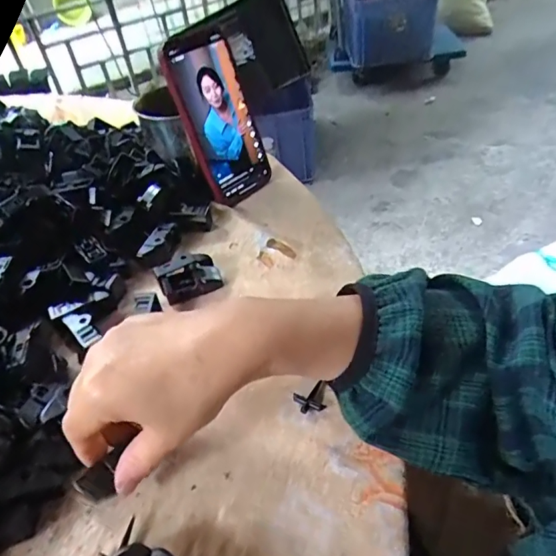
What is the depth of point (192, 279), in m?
0.388
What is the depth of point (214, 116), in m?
0.458
